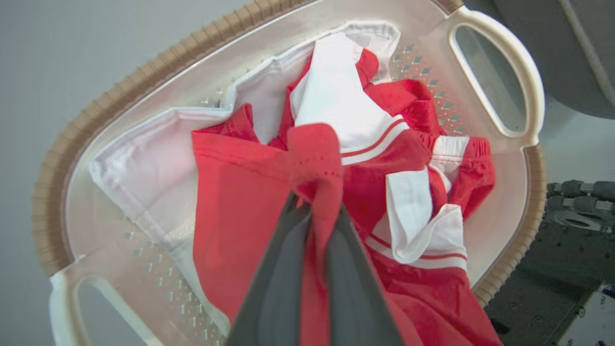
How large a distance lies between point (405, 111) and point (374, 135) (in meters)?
0.056

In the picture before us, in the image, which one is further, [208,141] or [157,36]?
[157,36]

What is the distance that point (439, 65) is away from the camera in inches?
7.95

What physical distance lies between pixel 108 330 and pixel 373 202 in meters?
0.171

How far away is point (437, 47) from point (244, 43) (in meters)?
0.157

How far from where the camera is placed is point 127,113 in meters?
0.124

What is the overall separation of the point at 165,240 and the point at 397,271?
6.89 inches

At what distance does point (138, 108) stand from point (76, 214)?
64 mm

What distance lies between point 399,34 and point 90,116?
8.84 inches

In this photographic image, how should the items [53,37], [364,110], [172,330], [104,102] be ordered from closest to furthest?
[104,102] → [172,330] → [364,110] → [53,37]

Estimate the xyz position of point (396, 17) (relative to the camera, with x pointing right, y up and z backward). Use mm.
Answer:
(73, 122, -190)

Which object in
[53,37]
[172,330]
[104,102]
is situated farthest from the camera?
[53,37]

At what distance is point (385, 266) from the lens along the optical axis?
17.4 centimetres

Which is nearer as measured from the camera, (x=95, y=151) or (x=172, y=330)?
(x=95, y=151)

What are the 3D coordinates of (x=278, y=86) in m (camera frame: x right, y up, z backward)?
(-0.026, 0.069, -0.205)

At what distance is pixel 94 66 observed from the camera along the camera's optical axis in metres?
0.244

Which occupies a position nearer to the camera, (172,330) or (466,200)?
(172,330)

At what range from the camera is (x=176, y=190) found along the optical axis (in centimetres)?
17.9

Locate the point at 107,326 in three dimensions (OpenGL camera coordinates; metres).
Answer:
(-0.100, -0.081, -0.109)

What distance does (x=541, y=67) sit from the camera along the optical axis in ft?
1.032

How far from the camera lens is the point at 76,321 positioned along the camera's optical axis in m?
0.097

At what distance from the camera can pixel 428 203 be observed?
168mm

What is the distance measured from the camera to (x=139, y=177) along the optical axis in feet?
0.482
